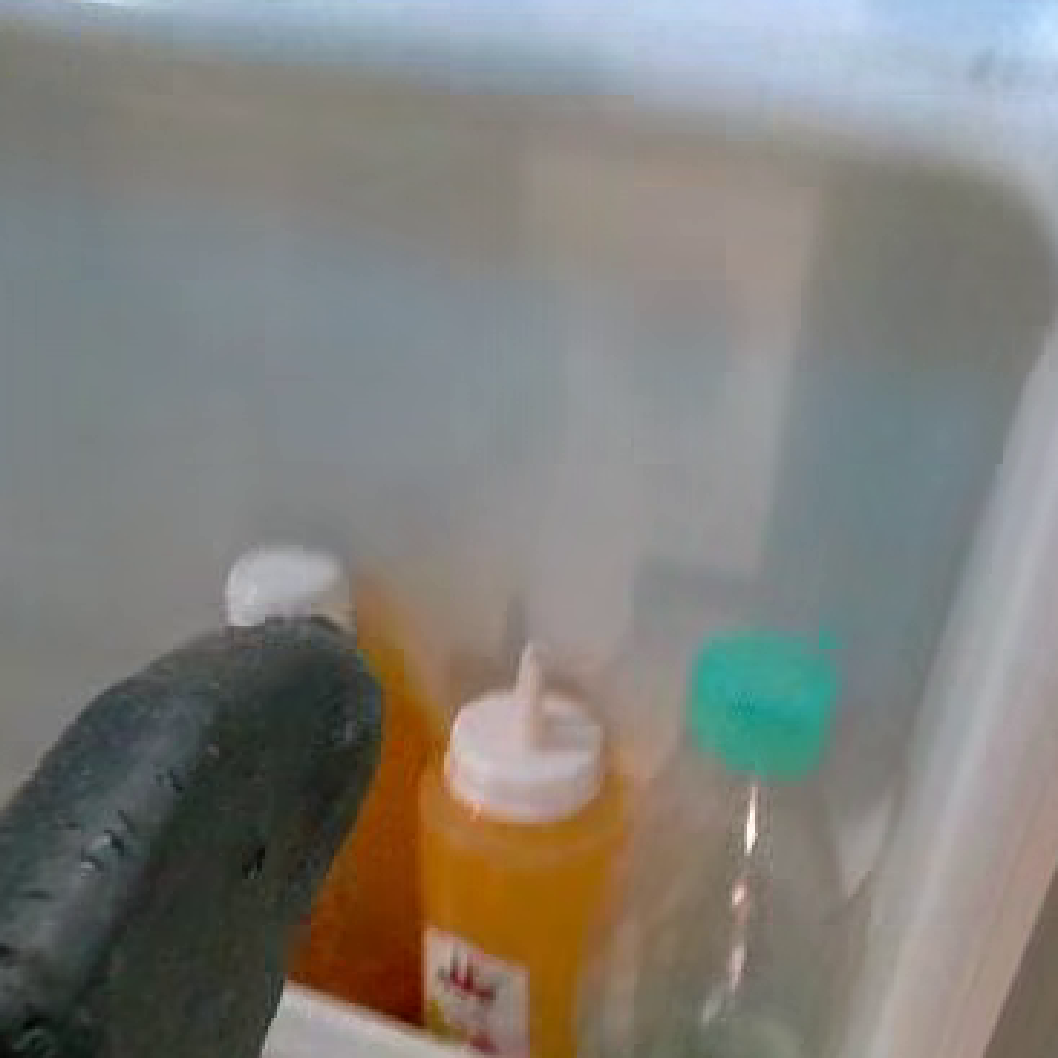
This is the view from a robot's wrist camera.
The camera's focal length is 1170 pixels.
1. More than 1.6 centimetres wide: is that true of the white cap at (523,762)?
Yes
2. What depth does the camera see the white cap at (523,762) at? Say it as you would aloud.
Twenty-eight centimetres
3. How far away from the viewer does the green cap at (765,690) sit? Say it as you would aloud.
Twenty-five centimetres
